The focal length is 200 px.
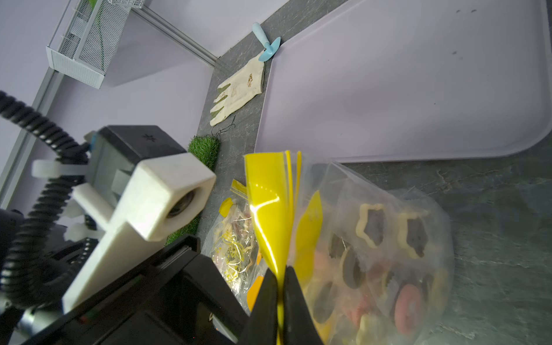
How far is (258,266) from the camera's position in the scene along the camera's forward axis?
30.0 cm

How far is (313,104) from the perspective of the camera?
1.126 feet

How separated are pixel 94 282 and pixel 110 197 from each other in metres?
0.04

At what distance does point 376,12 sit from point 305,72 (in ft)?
0.44

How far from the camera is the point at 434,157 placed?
0.20 meters

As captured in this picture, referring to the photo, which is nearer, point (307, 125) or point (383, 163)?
point (383, 163)

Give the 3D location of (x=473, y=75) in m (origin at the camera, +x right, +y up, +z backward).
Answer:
(0.202, 0.093, -0.197)

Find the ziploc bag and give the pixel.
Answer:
[390,195]

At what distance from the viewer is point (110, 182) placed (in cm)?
8.0

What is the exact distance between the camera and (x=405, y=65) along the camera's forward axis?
0.25 meters

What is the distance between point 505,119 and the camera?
0.17m

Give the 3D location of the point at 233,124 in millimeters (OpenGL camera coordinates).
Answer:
(-118, 125, -544)

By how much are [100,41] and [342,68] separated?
0.61 meters

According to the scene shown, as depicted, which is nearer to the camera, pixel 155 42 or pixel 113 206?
pixel 113 206

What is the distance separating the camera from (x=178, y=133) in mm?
736

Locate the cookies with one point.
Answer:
(372, 228)

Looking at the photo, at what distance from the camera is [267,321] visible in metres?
0.06

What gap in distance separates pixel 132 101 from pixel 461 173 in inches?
32.73

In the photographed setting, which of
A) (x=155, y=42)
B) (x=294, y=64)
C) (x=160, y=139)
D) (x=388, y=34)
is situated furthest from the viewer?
(x=155, y=42)
